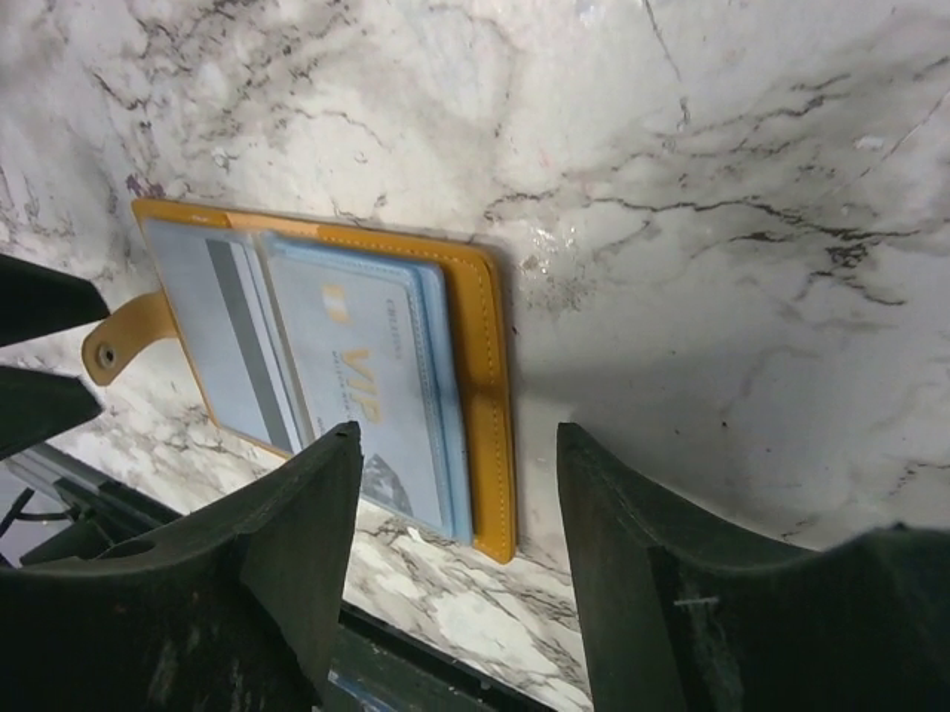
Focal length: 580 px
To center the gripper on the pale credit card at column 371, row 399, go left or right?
left
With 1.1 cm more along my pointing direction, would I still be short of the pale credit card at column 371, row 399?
Yes.
